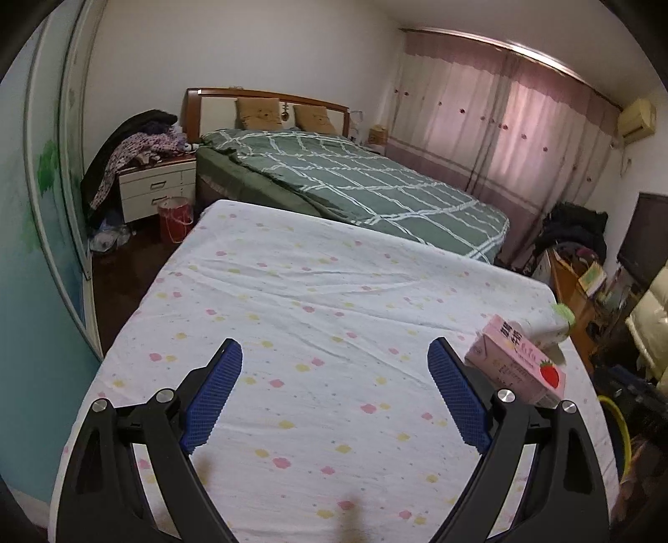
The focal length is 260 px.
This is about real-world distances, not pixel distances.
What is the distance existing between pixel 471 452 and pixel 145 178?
191.1cm

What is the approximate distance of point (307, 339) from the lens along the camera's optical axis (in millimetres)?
216

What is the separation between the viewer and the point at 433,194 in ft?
5.366

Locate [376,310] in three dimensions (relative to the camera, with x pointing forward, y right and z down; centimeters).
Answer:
(26.3, 4.7, 3.7)

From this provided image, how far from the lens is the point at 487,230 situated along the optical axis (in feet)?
4.121

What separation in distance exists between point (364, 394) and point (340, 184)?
3.949 feet

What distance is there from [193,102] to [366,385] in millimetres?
2217

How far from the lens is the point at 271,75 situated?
71.95 inches

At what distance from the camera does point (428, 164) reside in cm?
279.1

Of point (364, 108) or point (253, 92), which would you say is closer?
point (253, 92)

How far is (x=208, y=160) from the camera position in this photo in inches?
58.05

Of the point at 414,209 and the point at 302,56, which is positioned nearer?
the point at 414,209

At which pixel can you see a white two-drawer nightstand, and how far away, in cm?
(157, 190), 138.9 cm

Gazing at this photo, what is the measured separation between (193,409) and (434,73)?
12.076 feet

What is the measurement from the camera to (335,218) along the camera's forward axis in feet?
3.102

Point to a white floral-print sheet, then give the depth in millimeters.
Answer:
(317, 318), 238 millimeters

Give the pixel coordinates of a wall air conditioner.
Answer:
[637, 117]

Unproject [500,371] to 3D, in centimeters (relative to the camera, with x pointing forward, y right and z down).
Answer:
(19.9, 16.5, 9.4)

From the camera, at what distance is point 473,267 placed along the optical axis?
1.165 ft

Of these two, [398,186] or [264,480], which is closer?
[264,480]
